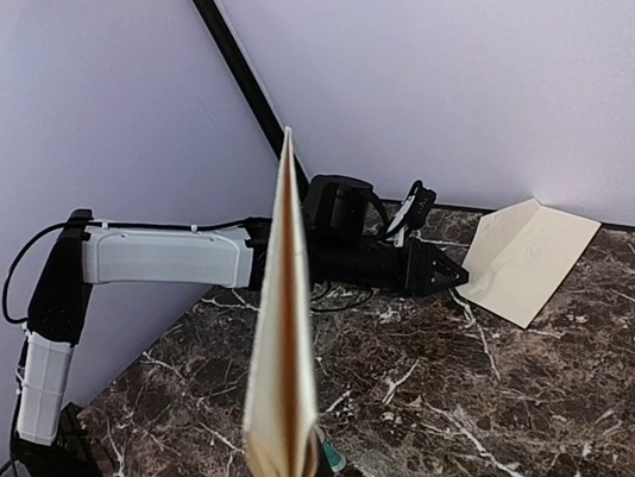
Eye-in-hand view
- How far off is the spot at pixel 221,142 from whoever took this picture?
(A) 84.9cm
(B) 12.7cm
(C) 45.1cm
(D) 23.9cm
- (A)
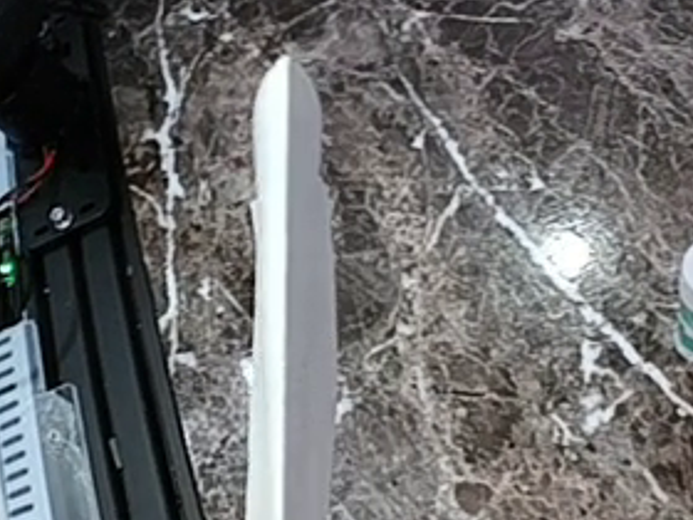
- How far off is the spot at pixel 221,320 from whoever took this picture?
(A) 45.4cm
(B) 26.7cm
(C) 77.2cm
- (A)
